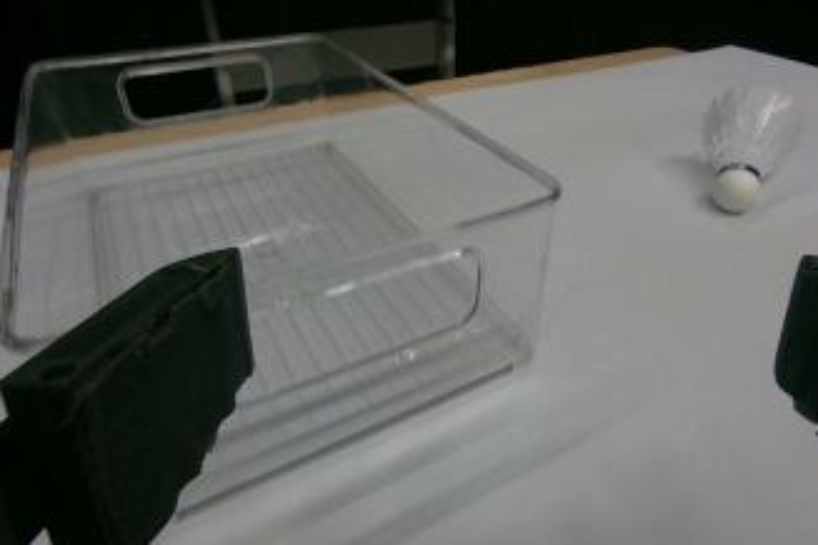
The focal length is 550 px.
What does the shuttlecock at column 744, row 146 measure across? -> Probably around 5 cm.
